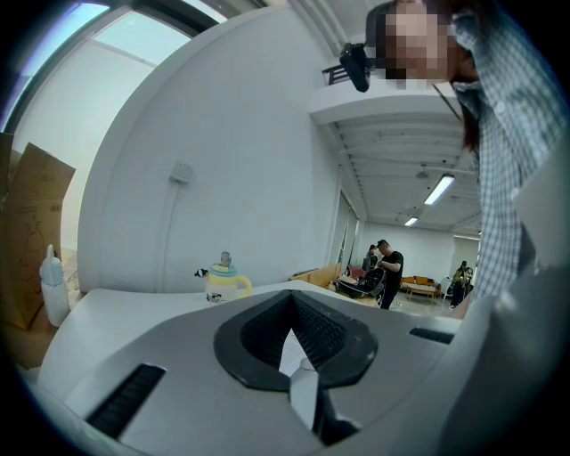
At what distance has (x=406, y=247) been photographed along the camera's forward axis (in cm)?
424.5

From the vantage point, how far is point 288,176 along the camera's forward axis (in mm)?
1065

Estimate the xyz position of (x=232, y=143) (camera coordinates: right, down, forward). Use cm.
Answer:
(-29.8, -45.8, 63.7)

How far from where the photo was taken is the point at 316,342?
0.217 feet

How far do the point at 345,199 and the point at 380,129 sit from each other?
212.5 centimetres

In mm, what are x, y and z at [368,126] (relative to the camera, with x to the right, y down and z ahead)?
(1094, -1351, 1388)

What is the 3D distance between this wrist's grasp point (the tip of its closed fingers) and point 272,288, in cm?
73.6

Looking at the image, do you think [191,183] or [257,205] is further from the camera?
[257,205]

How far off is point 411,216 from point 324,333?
5.766m

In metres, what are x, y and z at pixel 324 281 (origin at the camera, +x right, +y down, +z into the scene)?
(0.556, 0.800, 1.850)

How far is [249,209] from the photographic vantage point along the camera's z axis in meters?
0.804

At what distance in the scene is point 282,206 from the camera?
3.472ft

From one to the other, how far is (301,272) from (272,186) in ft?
3.194

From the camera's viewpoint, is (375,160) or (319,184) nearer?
(319,184)

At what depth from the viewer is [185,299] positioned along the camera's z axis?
415 millimetres

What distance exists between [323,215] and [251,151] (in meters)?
1.333

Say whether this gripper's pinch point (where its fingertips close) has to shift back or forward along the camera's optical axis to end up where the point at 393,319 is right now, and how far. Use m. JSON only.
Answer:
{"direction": "back", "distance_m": 0.059}

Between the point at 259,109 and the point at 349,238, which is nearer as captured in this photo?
the point at 259,109

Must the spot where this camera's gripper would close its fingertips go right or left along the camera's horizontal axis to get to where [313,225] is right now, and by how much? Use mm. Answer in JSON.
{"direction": "right", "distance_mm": 320}

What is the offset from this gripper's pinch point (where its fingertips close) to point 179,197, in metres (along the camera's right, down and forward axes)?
(-0.475, -0.185, 0.378)

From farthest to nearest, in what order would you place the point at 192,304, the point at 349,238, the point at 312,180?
the point at 349,238 > the point at 312,180 > the point at 192,304

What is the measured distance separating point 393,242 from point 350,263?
6.400 ft

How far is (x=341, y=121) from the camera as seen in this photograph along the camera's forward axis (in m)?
1.485

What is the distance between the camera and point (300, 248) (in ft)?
4.492

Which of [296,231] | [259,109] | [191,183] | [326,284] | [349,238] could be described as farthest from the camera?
[349,238]

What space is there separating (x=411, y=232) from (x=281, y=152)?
19.594ft

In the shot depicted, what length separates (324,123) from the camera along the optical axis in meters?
1.317
